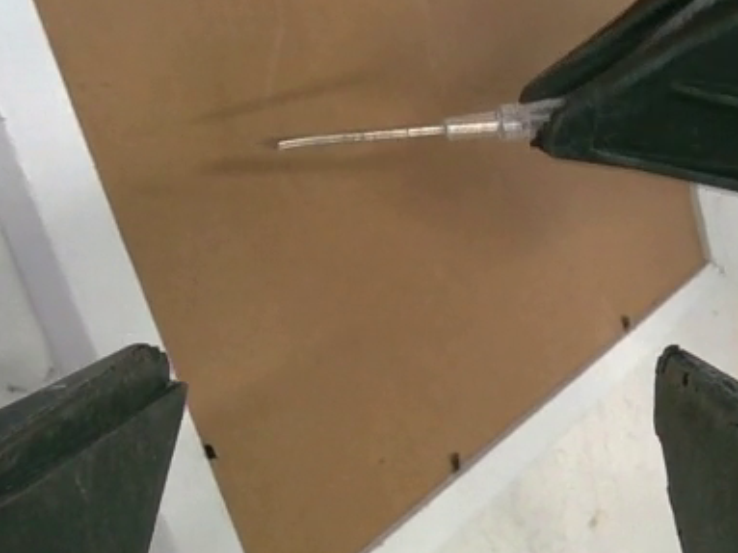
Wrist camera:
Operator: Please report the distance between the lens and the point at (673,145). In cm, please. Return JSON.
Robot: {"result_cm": 22.0}
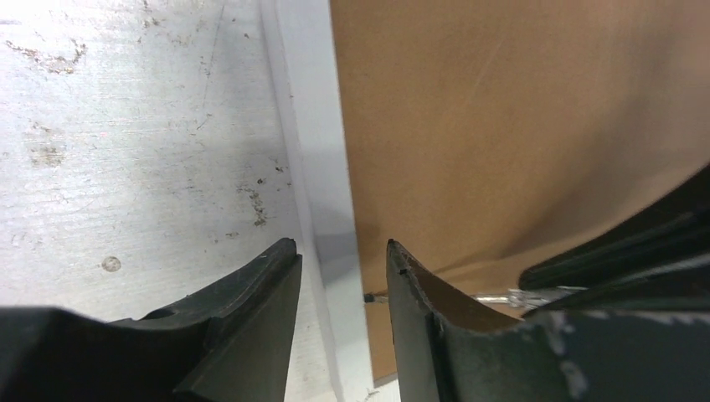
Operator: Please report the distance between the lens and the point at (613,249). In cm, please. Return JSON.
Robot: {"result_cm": 15.6}
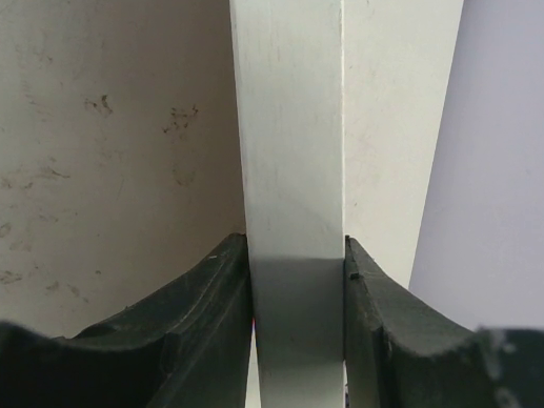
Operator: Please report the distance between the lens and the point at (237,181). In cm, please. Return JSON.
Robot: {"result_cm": 44.4}
